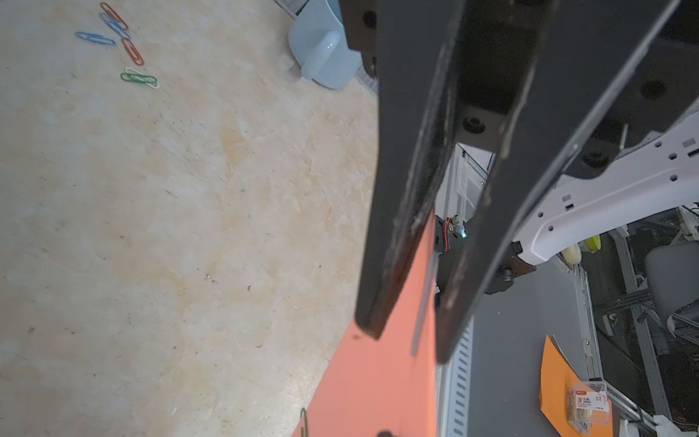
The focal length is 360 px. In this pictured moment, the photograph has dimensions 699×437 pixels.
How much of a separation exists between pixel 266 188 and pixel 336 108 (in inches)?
7.42

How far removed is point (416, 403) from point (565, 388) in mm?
692

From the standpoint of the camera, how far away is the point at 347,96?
1.834 feet

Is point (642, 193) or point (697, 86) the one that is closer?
point (697, 86)

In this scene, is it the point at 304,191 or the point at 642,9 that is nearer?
the point at 642,9

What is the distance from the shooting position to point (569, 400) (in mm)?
587

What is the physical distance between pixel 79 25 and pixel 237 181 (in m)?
0.179

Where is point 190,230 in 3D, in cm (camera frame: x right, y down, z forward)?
(-13.9, 1.2, 33.7)

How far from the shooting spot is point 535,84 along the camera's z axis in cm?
6.6

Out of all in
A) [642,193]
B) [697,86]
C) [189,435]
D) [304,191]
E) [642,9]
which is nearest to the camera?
[642,9]

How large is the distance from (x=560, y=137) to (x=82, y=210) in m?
0.335

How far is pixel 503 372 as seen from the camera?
51.9 centimetres

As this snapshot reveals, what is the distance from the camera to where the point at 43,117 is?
0.310 meters

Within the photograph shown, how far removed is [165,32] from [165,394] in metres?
0.334

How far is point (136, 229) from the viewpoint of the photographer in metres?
0.312

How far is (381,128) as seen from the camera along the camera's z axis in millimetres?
75

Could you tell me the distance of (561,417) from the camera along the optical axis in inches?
22.09

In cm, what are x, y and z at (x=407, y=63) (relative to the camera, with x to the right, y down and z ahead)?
(1.2, -2.8, 7.0)

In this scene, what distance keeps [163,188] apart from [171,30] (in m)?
0.178

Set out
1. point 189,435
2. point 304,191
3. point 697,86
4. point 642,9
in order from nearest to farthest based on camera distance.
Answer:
point 642,9
point 697,86
point 189,435
point 304,191

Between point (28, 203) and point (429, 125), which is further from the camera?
point (28, 203)

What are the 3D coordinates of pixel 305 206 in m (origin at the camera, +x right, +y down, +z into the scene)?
(-0.047, -0.011, 0.425)

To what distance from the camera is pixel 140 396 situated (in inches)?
10.54
